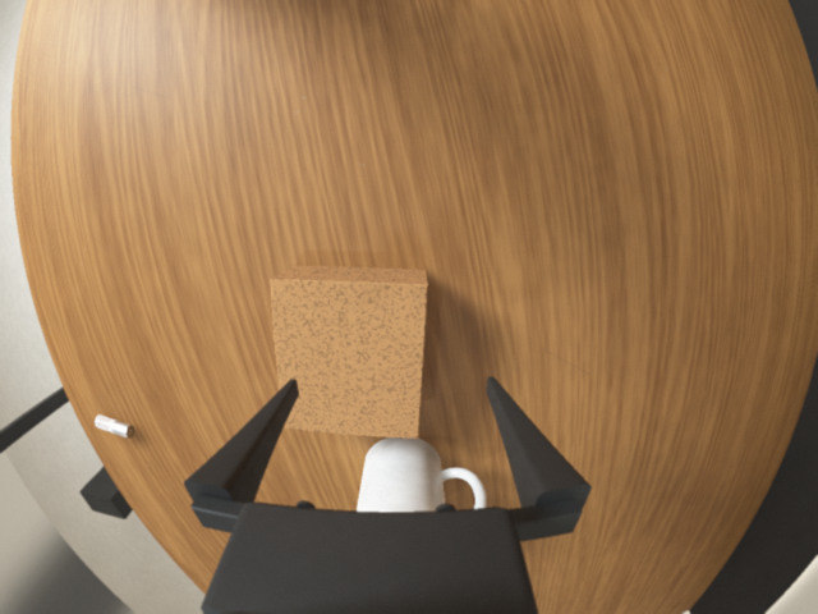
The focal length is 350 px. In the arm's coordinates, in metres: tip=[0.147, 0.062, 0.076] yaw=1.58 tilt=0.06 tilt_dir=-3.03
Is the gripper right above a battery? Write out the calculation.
Battery: pixel (115, 426)
Where the gripper would land: (397, 325)
Error right in the picture ≈ -0.363 m
Error up in the picture ≈ -0.148 m
Picture right, in the arm's axes = (cos(yaw), sin(yaw)) = (cos(1.58), sin(1.58)) = (-0.009, 1.000)
Picture up, in the arm's axes = (-sin(yaw), cos(yaw)) = (-1.000, -0.009)
Move = error right * picture right + error up * picture up = -0.363 * (-0.009, 1.000) + (-0.148) * (-1.000, -0.009) = (0.151, -0.362) m
New position = tip + move = (0.147, 0.062) + (0.151, -0.362) = (0.298, -0.300) m
Distance to move = sqrt(0.151^2 + (-0.362)^2) = 0.392 m
Lined up (within 0.02 m)? 0.392 >= 0.02, so no
